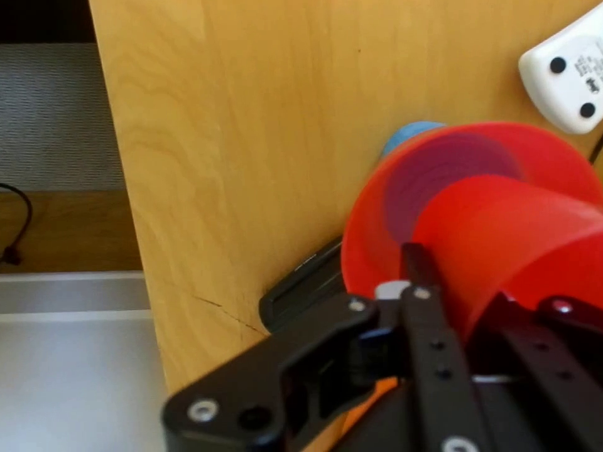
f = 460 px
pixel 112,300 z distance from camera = 113.1 centimeters
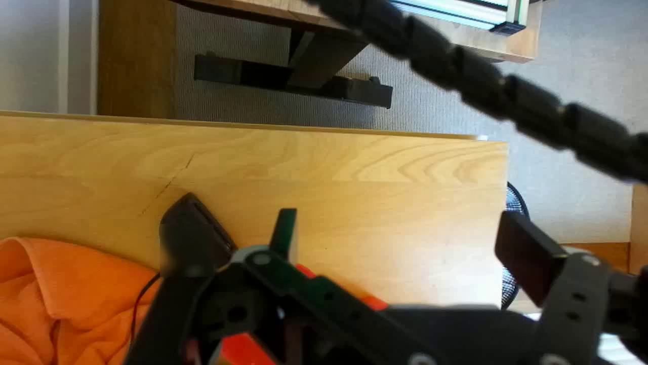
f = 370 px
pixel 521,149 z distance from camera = 144.3 centimeters
